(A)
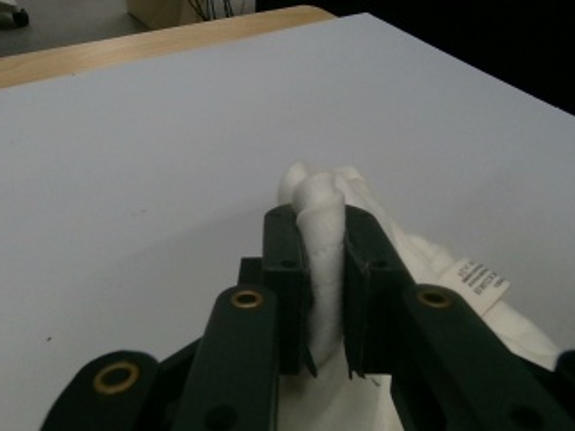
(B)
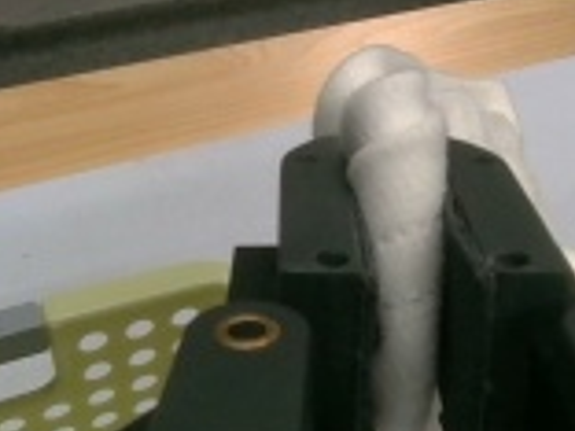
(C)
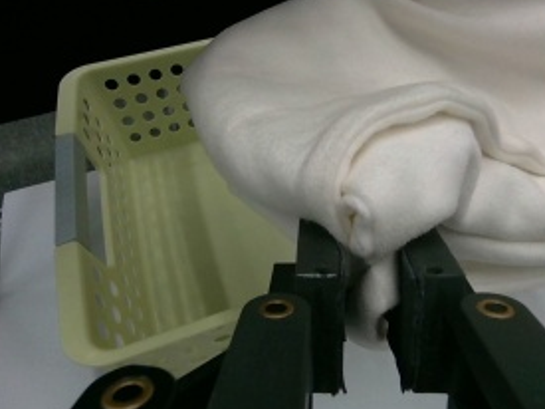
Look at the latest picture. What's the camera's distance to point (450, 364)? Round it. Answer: 7 cm
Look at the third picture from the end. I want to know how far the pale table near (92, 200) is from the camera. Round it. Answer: 23 cm
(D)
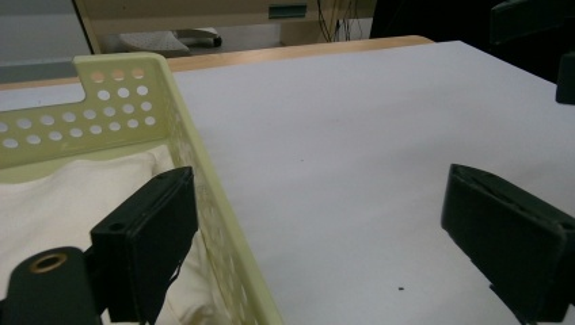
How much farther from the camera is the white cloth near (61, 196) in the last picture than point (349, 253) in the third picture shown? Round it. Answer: 11 cm
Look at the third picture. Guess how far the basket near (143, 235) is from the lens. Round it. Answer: 31 cm
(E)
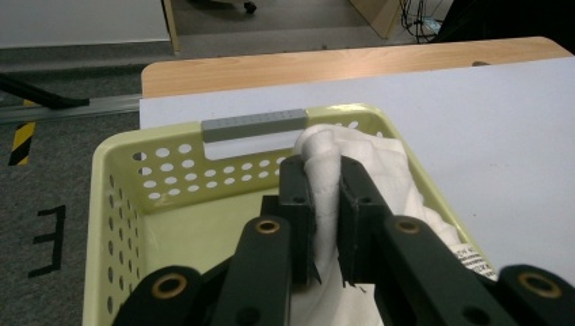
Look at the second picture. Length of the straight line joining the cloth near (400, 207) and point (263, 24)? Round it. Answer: 144 cm
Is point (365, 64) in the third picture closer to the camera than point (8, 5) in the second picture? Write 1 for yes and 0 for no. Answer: 1
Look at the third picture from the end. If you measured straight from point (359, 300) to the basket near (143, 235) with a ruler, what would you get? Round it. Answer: 24 cm
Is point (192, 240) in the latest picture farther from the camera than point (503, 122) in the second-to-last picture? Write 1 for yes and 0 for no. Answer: 0
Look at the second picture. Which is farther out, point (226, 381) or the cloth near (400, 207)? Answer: the cloth near (400, 207)
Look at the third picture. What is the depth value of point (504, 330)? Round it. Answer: 6 cm
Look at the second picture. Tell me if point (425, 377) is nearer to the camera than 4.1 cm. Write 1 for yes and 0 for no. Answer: 0
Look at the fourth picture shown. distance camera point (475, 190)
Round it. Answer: 8 cm
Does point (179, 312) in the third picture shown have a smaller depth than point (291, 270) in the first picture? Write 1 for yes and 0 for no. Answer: 0
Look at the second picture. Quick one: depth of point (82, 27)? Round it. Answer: 143 cm
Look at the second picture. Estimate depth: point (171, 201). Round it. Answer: 39 cm
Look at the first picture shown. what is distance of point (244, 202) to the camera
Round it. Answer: 25 cm
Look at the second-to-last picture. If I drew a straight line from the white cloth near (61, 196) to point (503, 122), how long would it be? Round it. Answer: 48 cm
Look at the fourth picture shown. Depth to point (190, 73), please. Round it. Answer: 40 cm
